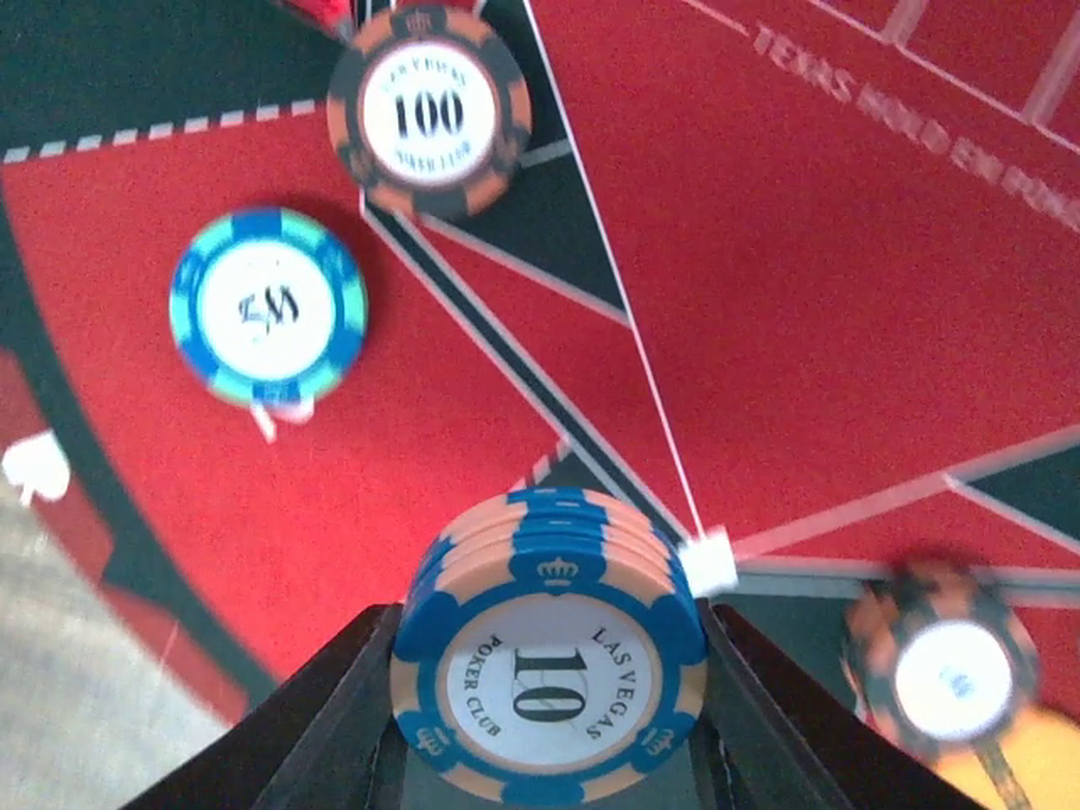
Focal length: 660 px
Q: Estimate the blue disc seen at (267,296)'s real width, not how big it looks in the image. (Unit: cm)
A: Close to 4.1 centimetres.
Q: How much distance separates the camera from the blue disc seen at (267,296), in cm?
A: The blue disc seen at (267,296) sits about 13.4 centimetres away.
